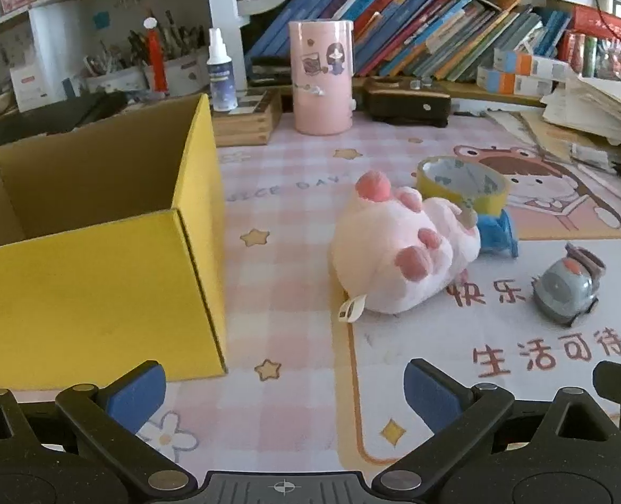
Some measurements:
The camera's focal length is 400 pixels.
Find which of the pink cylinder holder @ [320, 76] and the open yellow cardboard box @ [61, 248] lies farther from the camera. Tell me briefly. Probably the pink cylinder holder.
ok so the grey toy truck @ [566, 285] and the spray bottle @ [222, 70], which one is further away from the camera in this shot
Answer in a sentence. The spray bottle is more distant.
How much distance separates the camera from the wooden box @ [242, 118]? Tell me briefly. Approximately 497 millimetres.
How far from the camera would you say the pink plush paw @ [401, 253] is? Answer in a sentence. I'd say 220 millimetres.
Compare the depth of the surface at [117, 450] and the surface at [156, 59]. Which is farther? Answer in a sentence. The surface at [156, 59] is deeper.
